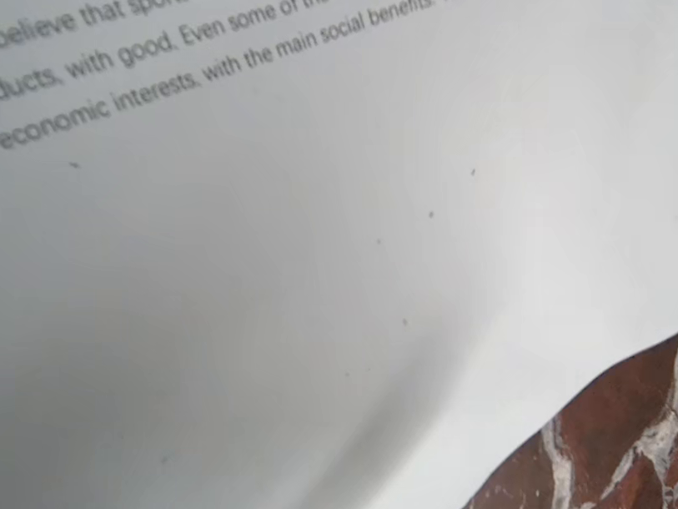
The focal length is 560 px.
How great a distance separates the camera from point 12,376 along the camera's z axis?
0.307 feet

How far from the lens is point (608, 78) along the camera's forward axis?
154 millimetres

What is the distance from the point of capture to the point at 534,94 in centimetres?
14.2

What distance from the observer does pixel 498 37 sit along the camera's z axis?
0.14 metres

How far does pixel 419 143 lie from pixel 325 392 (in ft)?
0.18

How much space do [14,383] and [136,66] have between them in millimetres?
52

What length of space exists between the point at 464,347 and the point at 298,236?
48mm

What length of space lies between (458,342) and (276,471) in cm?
4.9

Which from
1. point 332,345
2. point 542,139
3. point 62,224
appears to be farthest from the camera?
point 542,139

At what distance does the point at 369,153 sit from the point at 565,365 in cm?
7.7

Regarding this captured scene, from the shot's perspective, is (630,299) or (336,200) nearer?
(336,200)

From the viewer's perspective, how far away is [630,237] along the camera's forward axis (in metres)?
0.16

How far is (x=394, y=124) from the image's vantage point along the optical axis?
0.407 feet

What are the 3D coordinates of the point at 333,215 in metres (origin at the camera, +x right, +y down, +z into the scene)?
(0.000, -0.007, 0.118)

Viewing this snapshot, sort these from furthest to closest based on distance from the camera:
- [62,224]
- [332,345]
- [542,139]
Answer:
[542,139], [332,345], [62,224]

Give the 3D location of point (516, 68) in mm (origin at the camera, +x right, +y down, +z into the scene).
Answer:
(46, -44, 139)

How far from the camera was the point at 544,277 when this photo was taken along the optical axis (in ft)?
0.47

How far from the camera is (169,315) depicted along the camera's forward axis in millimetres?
104

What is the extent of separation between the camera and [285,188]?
0.371 ft

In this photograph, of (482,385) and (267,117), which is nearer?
(267,117)

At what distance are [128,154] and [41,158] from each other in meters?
0.01

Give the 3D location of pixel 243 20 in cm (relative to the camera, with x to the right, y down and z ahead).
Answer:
(-1.7, -4.1, 11.0)
